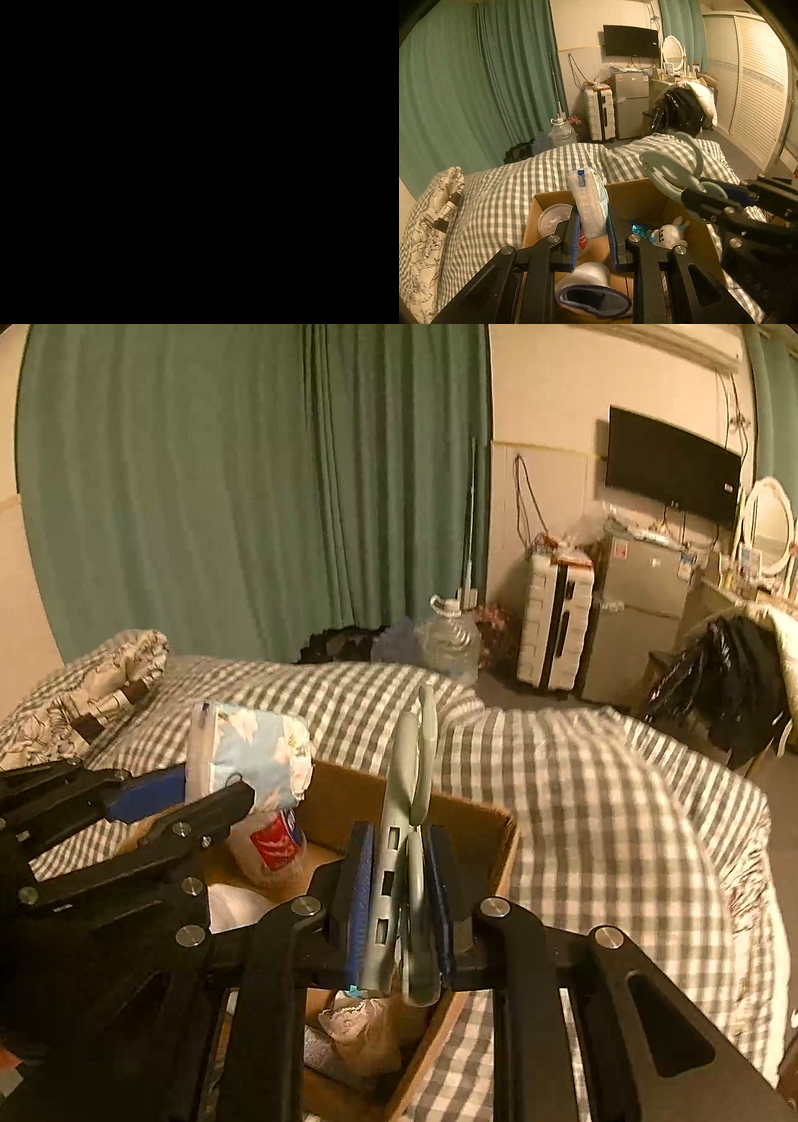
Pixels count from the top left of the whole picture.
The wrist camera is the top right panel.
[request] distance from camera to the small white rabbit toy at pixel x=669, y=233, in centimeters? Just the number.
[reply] 17.3
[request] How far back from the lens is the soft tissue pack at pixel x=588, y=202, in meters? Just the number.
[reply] 0.098
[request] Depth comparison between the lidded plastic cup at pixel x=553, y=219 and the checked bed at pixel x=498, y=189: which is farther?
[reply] checked bed
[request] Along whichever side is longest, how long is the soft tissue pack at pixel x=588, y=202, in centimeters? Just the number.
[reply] 4.8
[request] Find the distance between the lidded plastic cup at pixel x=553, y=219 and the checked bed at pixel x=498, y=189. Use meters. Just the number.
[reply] 0.185
